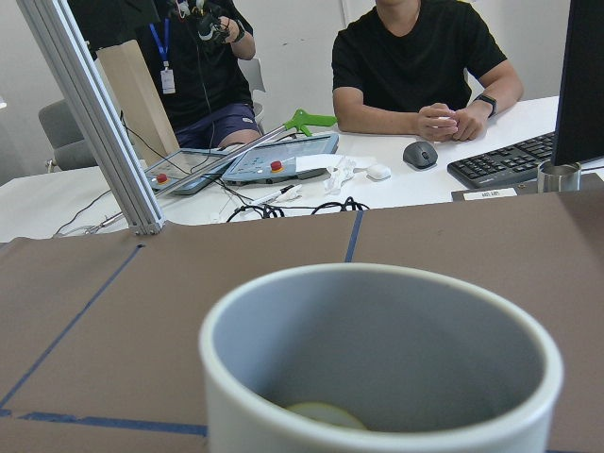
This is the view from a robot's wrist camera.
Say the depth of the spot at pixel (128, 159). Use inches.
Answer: 28.9 in.
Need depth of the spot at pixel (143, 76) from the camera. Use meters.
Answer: 1.378 m.
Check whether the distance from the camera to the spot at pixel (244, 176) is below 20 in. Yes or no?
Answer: No.
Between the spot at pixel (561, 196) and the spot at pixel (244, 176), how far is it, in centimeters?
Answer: 75.0 cm.
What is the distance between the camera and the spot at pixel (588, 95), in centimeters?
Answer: 57.7 cm.
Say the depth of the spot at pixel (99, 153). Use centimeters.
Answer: 73.1 cm.
